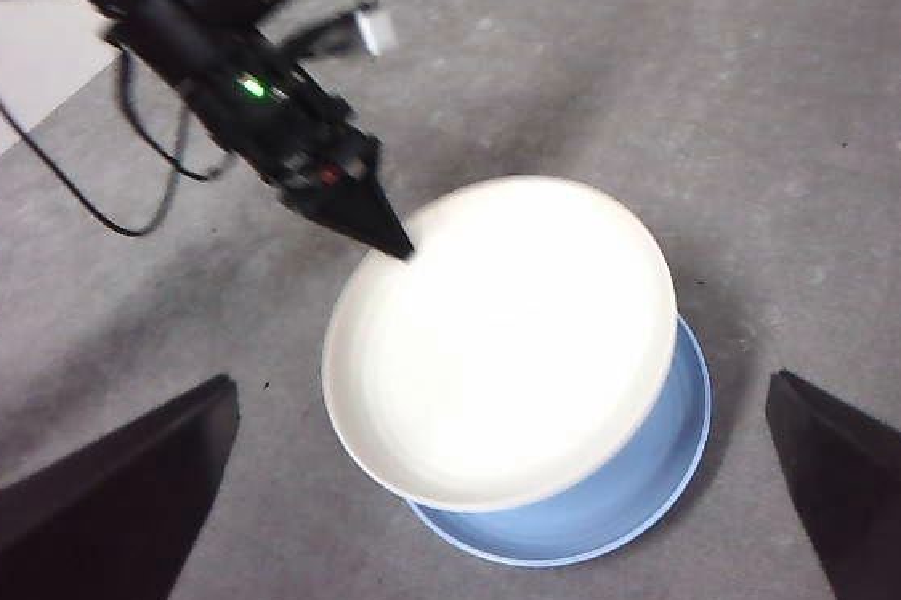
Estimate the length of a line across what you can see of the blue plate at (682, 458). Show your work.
Actual span ≈ 16.0 cm
Opposite edges: (471, 553), (713, 395)
Span in pixels = √((713 − 471)² + (553 − 395)²) = 289 px
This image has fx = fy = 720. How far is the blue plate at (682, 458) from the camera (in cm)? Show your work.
Distance from the camera = focal length × actual span / span in pixels = 720 × 16.0 / 289 = 39.9 cm
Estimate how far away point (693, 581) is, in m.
0.379
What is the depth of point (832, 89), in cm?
58.8
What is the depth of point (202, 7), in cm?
33.7
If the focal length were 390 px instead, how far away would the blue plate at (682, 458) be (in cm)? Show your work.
Distance from the camera = focal length × actual span / span in pixels = 390 × 16.0 / 289 = 21.6 cm
